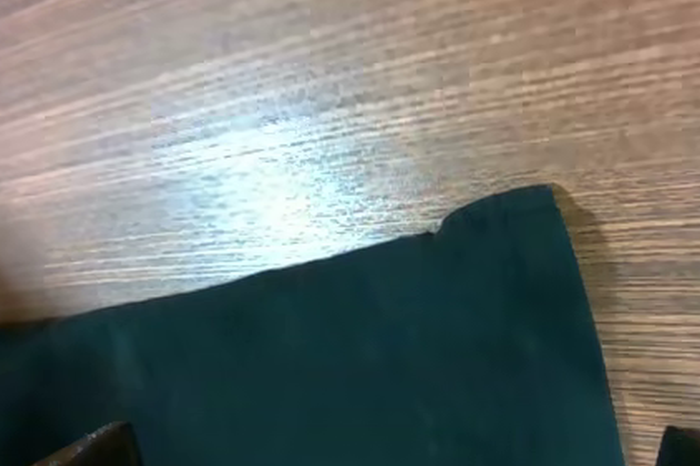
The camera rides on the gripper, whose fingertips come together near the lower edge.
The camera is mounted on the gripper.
Q1. tcp to the dark cloth near (359, 393) along the approach axis, how far
Give it in mm. Return JSON.
A1. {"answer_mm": 78}

Q2. Would a move to the left bring the gripper in line with the dark cloth near (359, 393)? Return JSON.
A2. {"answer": true}

